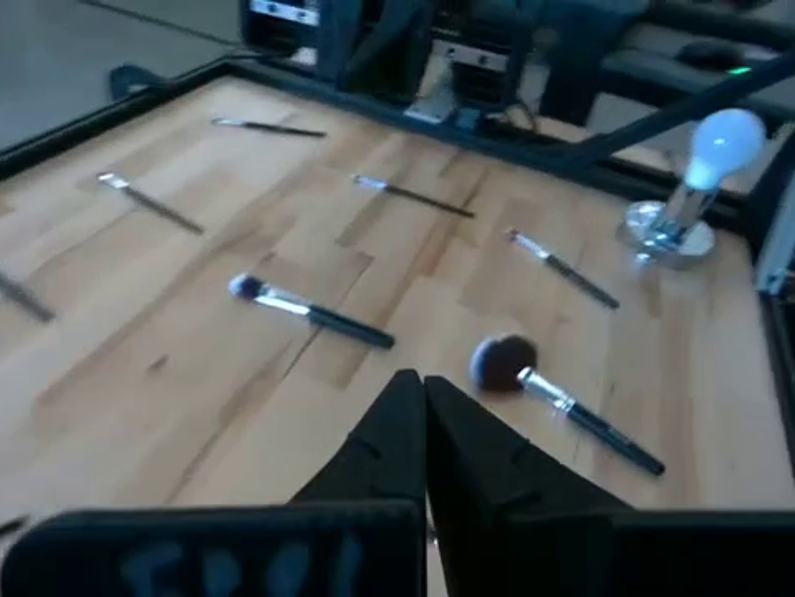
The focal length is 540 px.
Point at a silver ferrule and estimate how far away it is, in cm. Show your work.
Pixel: (537, 387)
Endpoints: (519, 372), (572, 409)
Apparent size = √((572 − 519)² + (409 − 372)²) = 65 px
True size ≈ 4.6 cm
Depth = focal length × true size ÷ apparent size = 540 × 4.6 ÷ 65 = 38.2 cm
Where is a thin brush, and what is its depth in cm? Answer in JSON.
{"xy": [515, 237], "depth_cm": 55.8}
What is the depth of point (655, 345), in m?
0.464
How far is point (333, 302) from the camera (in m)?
0.452
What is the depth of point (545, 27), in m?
0.887
